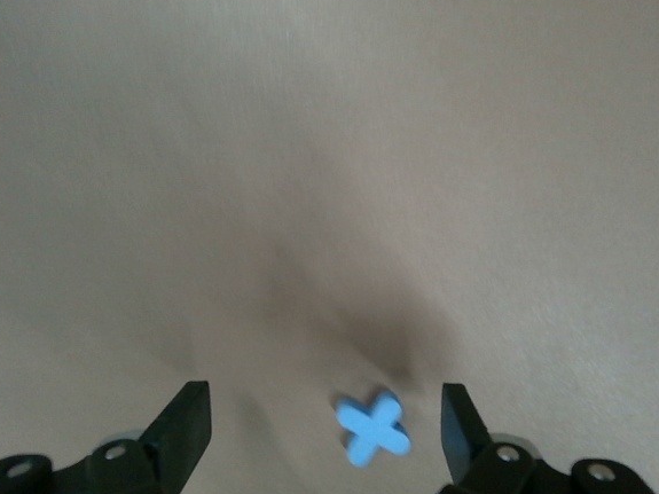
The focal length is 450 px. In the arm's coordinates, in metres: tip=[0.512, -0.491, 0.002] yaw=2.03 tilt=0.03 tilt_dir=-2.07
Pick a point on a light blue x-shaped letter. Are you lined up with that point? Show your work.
Light blue x-shaped letter: pixel (373, 429)
Going straight down, the gripper lands at: (327, 403)
Gap right in the picture ≈ 0.018 m
Gap up in the picture ≈ -0.007 m
Picture right, in the arm's axes = (cos(yaw), sin(yaw)) = (cos(2.03), sin(2.03)) = (-0.443, 0.896)
Picture up, in the arm's axes = (-sin(yaw), cos(yaw)) = (-0.896, -0.443)
Move = gap right × picture right + gap up × picture up = 0.018 × (-0.443, 0.896) + (-0.007) × (-0.896, -0.443) = (-0.002, 0.019) m
Goal = tip + move = (0.512, -0.491) + (-0.002, 0.019) = (0.510, -0.472) m
Length of the move = √((-0.002)² + 0.019²) = 0.019 m
Lined up (within 0.02 m)? 0.019 < 0.02, so yes
